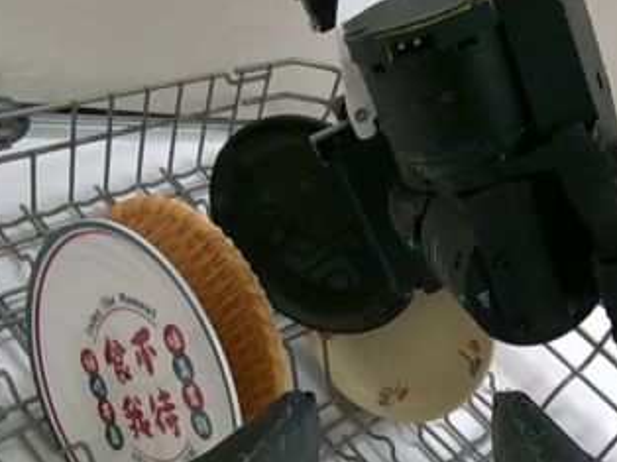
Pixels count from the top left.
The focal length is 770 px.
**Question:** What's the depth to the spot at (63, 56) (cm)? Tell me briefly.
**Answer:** Seen from the camera, the spot at (63, 56) lies at a depth of 68.3 centimeters.

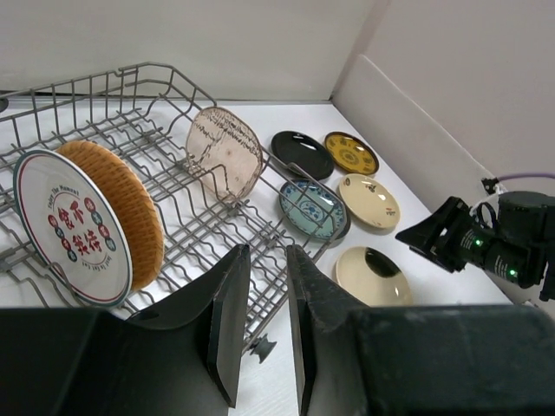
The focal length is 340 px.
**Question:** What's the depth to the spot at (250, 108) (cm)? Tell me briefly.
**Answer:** Seen from the camera, the spot at (250, 108) lies at a depth of 79.4 centimeters.

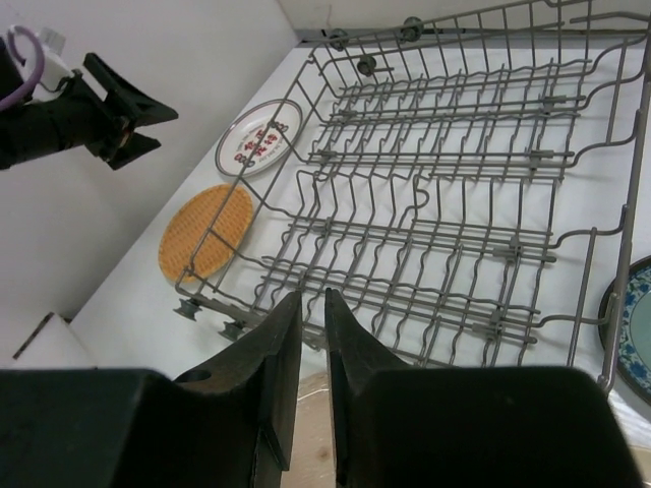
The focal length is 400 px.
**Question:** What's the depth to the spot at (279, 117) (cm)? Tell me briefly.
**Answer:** Seen from the camera, the spot at (279, 117) lies at a depth of 72.3 centimeters.

